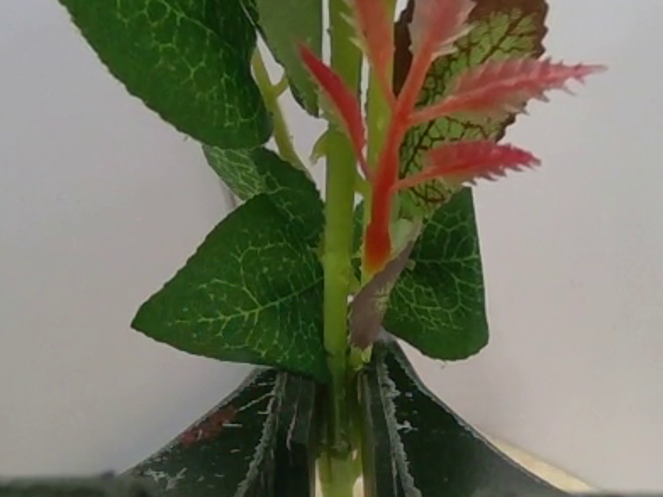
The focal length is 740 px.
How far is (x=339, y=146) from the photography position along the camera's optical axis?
9.7cm

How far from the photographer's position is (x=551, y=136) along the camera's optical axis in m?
0.515

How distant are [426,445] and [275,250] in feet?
0.122

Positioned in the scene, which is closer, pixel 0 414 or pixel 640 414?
pixel 640 414

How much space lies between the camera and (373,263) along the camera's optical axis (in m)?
0.105

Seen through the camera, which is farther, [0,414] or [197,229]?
[197,229]

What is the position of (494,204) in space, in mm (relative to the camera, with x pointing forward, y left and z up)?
(585, -131, 35)

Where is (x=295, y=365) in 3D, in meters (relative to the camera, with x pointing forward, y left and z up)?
(0.107, 0.005, -0.017)

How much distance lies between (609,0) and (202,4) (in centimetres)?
41.5

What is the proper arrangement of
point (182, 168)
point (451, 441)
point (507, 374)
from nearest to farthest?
point (451, 441), point (507, 374), point (182, 168)

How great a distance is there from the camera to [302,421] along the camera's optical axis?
0.093m

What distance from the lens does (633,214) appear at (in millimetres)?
497

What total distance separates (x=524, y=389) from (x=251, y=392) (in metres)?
0.605

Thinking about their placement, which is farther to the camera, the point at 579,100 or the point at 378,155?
the point at 579,100

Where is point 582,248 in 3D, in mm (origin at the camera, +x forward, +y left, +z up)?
(544, -189, 0)

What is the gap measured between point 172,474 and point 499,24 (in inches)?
2.42

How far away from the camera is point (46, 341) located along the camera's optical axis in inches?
27.97

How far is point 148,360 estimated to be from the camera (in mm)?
803

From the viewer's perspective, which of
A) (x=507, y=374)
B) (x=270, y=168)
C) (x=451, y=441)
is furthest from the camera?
(x=507, y=374)

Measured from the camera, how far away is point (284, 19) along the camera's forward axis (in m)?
0.090

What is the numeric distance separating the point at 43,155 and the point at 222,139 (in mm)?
616

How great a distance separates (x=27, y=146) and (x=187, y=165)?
16.8 cm

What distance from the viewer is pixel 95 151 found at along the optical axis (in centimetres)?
69.3
